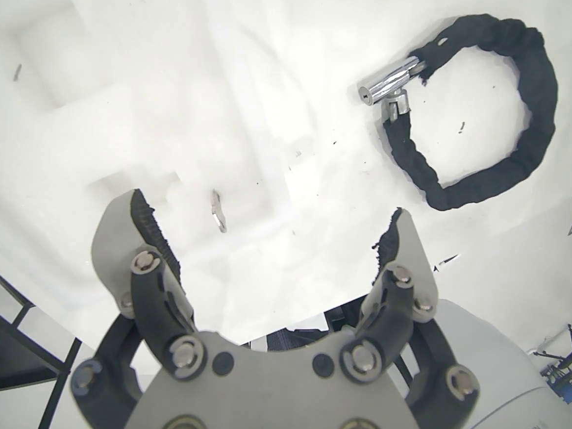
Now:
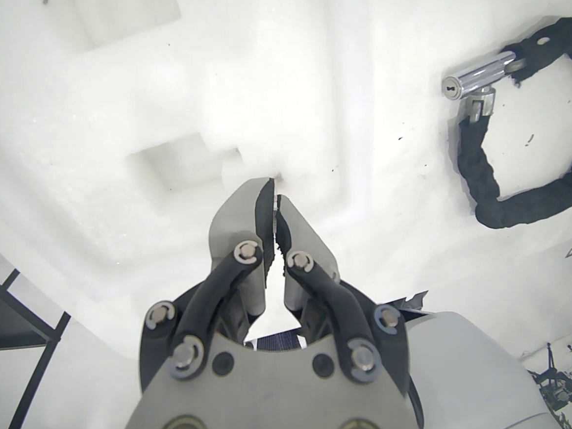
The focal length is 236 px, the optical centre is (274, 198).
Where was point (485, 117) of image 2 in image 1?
[404, 115]
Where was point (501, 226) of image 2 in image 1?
[448, 207]
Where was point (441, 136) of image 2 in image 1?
[372, 136]
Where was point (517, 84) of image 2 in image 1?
[424, 83]
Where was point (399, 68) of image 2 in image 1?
[317, 87]
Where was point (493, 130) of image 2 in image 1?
[418, 124]
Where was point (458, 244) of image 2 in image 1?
[420, 230]
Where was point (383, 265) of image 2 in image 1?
[352, 257]
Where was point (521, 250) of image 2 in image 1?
[489, 230]
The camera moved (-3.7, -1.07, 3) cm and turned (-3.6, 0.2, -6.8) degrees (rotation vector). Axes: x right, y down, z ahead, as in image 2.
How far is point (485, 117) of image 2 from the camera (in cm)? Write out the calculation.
Match in image 1: (404, 115)
Lens distortion: too large to triangulate
Depth by eye ~ 16.6 cm
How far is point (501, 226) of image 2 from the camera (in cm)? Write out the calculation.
Match in image 1: (448, 207)
Lens distortion: too large to triangulate
Depth by eye ~ 22.0 cm
